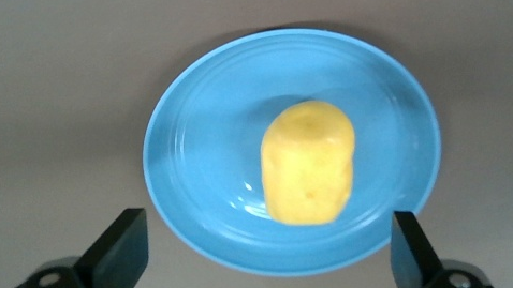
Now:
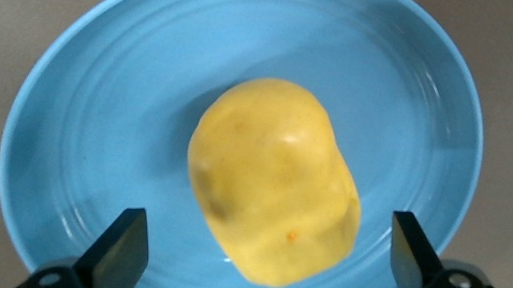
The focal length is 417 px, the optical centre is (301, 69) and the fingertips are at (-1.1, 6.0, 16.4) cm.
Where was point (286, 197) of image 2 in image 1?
[317, 172]
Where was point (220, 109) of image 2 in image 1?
[297, 111]
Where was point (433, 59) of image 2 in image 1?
[415, 108]
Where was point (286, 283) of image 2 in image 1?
[295, 223]
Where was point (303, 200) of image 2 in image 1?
[326, 176]
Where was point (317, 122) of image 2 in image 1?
[347, 135]
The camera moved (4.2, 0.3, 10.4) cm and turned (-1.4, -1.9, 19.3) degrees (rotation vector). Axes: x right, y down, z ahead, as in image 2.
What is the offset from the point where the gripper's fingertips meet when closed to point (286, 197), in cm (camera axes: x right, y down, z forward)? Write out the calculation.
Match in image 1: (317, 172)
Lens distortion: small
Corrected for the turn = (317, 172) rotated by (1.4, 1.9, -19.3) degrees = (362, 148)
Disparity in x = 362 - 286 = 76 px
Pixels from centre = 362 - 301 = 61 px
Depth = (focal length * move right - pixels from centre * move ahead) / disparity = (417 * 4.2 - 61 * 10.4) / 76 = (1751.4 - 634.4) / 76 = 1117 / 76 = 14.7 cm
Right of the camera = (x - centre x) * depth / focal length = (286 - 301) * 14.7 / 417 = -0.5 cm
Down from the camera = (y - centre y) * depth / focal length = (197 - 69) * 14.7 / 417 = 4.5 cm
From the fingertips = (right, down, depth) - fingertips = (-0.5, 4.5, 14.7) - (-1.1, 6.0, 16.4) = (0.6, -1.5, -1.7) cm
Would the fingertips close on that exact spot? maybe
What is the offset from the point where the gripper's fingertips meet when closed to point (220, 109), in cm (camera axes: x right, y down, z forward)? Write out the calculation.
Match in image 1: (297, 111)
Lens distortion: small
Corrected for the turn = (297, 111) rotated by (1.4, 1.9, -19.3) degrees = (323, 98)
Disparity in x = 323 - 220 = 103 px
Pixels from centre = 323 - 301 = 22 px
Depth = (focal length * move right - pixels from centre * move ahead) / disparity = (417 * 4.2 - 22 * 10.4) / 103 = (1751.4 - 228.8) / 103 = 1522.6 / 103 = 14.8 cm
Right of the camera = (x - centre x) * depth / focal length = (220 - 301) * 14.8 / 417 = -2.9 cm
Down from the camera = (y - centre y) * depth / focal length = (109 - 69) * 14.8 / 417 = 1.4 cm
From the fingertips = (right, down, depth) - fingertips = (-2.9, 1.4, 14.8) - (-1.1, 6.0, 16.4) = (-1.8, -4.6, -1.6) cm
Would the fingertips close on that exact spot? no
